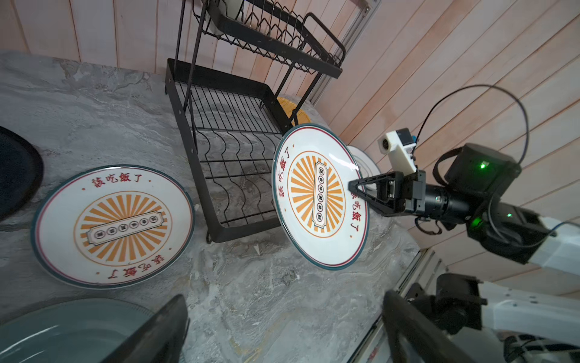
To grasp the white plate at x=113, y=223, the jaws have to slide left.
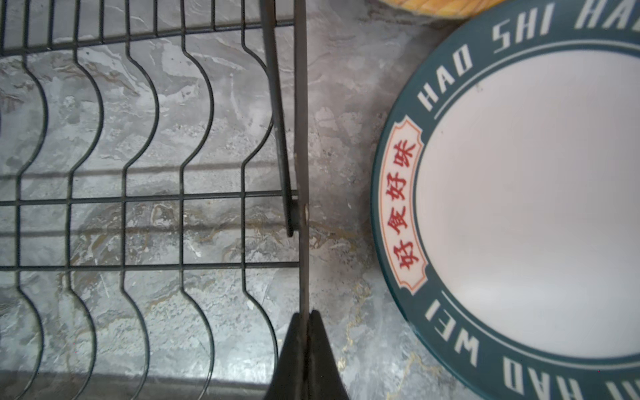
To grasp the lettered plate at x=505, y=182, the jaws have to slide right.
